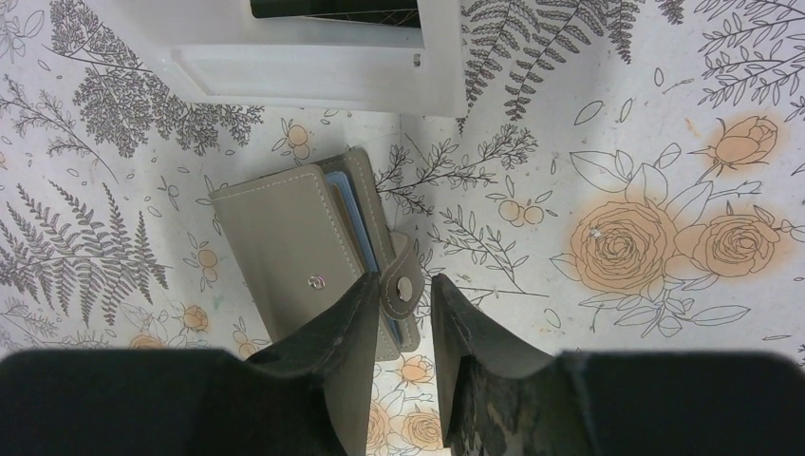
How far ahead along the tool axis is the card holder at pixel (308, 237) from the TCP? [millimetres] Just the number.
34

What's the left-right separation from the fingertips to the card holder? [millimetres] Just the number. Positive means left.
43

